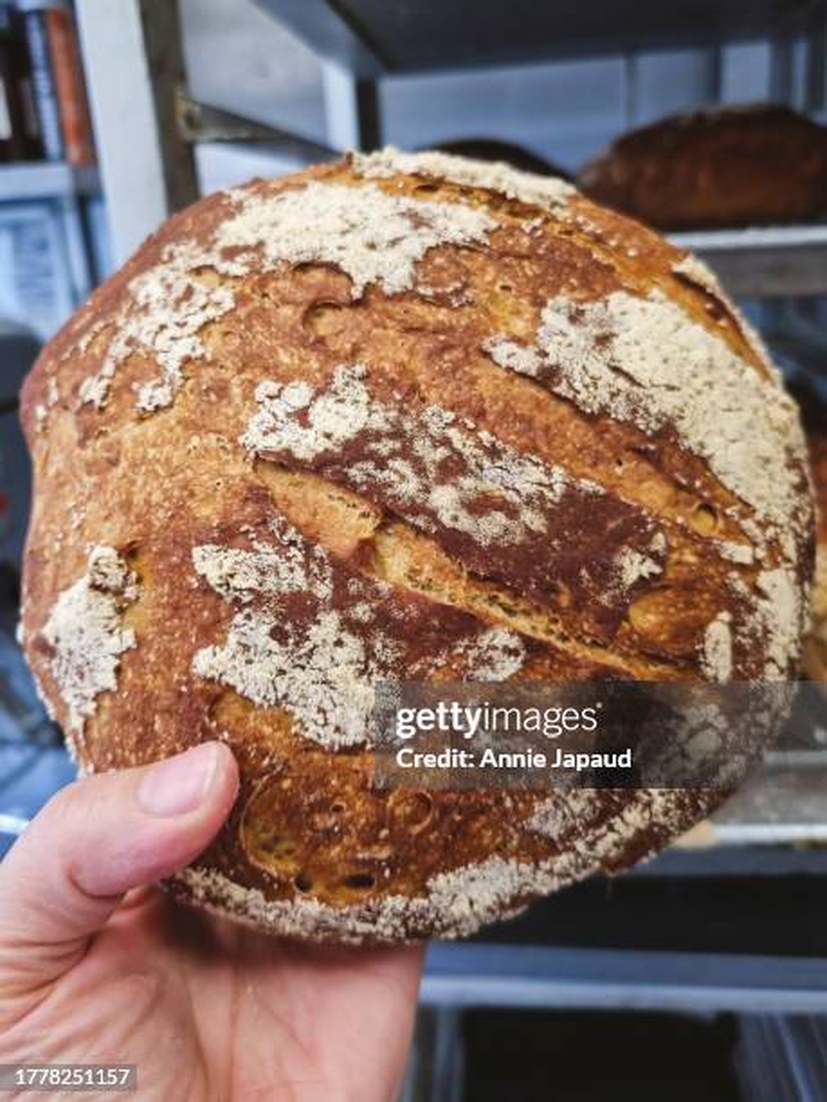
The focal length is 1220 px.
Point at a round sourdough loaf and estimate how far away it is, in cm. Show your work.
Position in the image: (402, 517)
Opposite edges: (62, 722), (737, 317)
Span in the image = √((737 - 62)² + (722 - 317)²) = 787 px
True span ≈ 18.0 cm
Distance = focal length · true span / span in the image = 1220 · 18.0 / 787 = 27.9 cm
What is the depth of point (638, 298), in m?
0.296
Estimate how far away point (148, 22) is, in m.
0.375
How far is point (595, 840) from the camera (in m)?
0.284
